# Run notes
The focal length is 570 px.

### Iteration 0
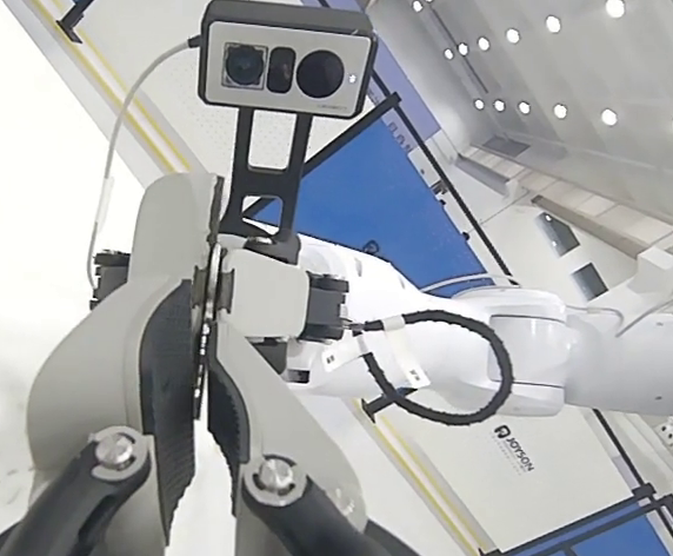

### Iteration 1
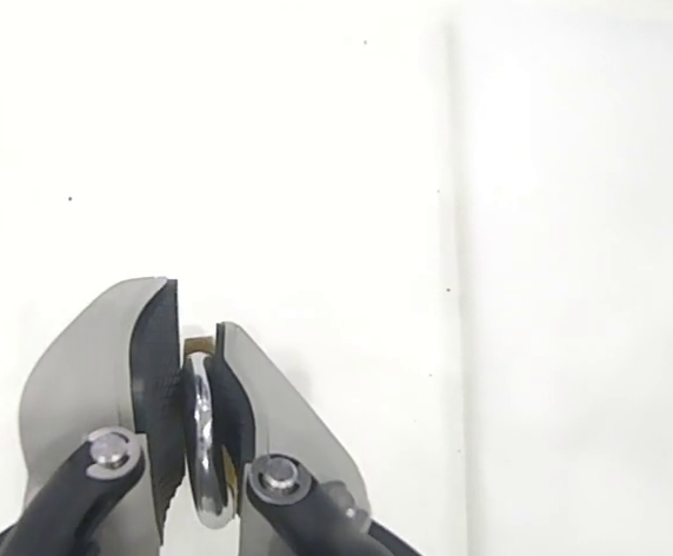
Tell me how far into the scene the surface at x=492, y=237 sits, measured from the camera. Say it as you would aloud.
nineteen centimetres
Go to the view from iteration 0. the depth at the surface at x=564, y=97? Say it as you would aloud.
seven hundred eighty-one centimetres
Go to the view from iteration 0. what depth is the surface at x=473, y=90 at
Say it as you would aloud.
seven hundred ninety-eight centimetres
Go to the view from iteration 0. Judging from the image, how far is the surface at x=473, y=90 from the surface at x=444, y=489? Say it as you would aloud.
five hundred forty-two centimetres
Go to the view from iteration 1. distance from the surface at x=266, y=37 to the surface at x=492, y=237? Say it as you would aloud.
ten centimetres
